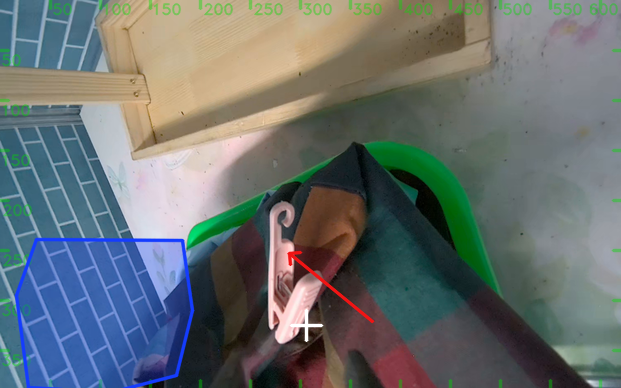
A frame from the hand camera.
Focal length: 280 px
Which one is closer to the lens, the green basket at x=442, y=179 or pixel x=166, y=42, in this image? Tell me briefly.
Looks like the green basket at x=442, y=179.

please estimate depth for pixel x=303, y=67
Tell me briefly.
I'd estimate 338 millimetres.

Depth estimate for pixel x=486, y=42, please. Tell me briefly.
209 millimetres.

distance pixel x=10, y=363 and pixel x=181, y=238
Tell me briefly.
It's about 420 millimetres.

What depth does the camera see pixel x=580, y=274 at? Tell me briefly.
I'd estimate 252 millimetres.

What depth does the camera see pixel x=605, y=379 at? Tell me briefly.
It's 258 millimetres away.

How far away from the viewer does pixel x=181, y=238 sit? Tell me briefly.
I'd say 588 millimetres.

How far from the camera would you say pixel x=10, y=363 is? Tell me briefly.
That's 519 millimetres.

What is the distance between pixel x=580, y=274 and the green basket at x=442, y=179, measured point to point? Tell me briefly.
approx 157 millimetres

